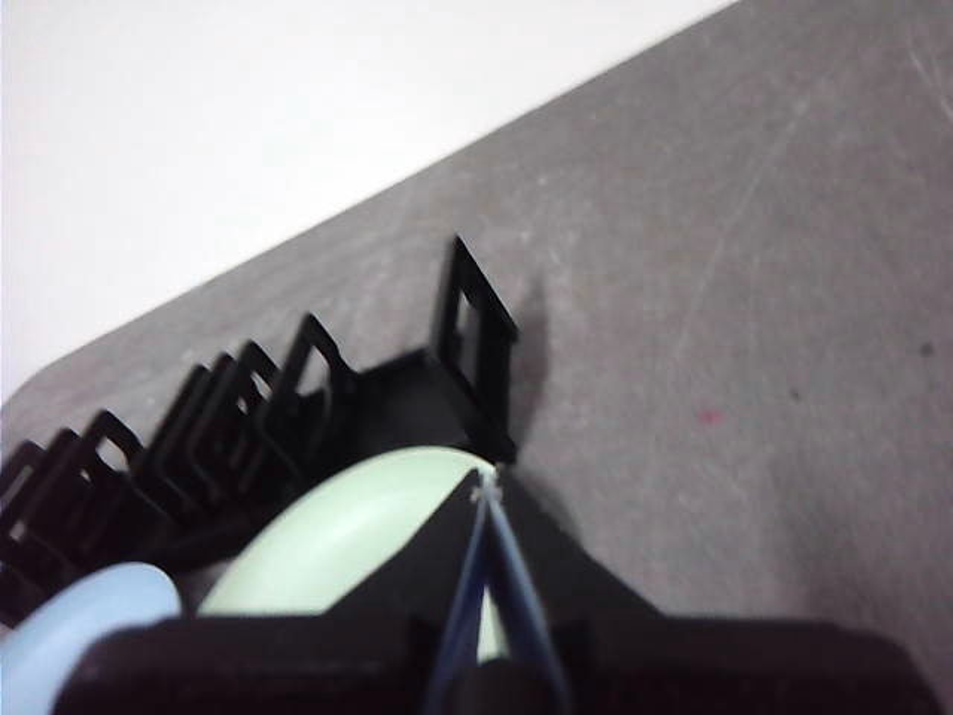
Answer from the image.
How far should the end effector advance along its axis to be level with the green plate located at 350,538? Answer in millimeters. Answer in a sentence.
The along-axis distance from the fingertips to the green plate located at 350,538 works out to 150 mm.
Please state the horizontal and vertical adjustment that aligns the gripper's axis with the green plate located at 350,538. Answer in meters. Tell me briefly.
It's 0.06 m to the left and 0.12 m down.
